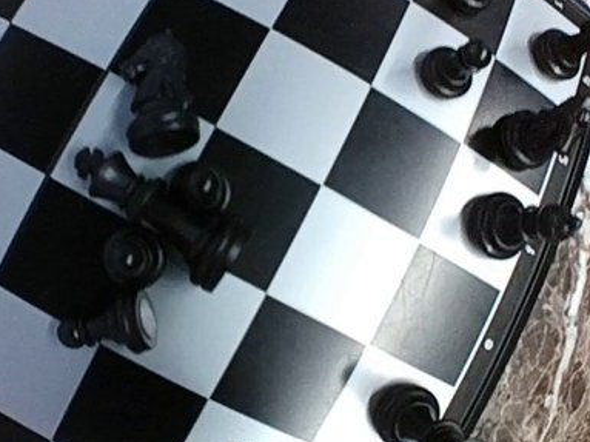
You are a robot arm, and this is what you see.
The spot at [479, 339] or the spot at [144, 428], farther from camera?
spot at [479, 339]

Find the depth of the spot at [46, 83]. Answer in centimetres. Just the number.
12.4

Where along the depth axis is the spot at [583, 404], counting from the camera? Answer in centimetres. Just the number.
17.6

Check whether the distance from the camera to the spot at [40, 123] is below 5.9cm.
No.

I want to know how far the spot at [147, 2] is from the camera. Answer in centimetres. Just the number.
13.0

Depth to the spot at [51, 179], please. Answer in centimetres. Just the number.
12.4

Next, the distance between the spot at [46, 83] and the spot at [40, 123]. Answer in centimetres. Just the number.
1.1

